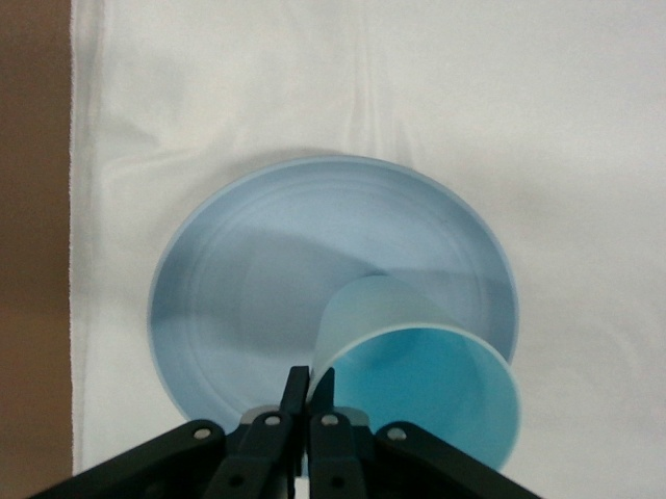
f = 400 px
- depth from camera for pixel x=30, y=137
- approx. 20.2 centimetres
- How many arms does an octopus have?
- An octopus has eight arms.
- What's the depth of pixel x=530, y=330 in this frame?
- approx. 24.5 centimetres
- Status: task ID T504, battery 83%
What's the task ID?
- The task ID is T504.
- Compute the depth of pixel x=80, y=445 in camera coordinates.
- approx. 26.5 centimetres
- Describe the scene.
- A light blue plate lies on a white cloth, with a blue cup tilted over its edge. A black gripper reaches in from the bottom and is at the cup's rim. A brown surface shows along the left side.
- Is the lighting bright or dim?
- The lighting is fairly dim, with soft shadows across the scene.
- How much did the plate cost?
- I can't tell the plate's price from a photo.
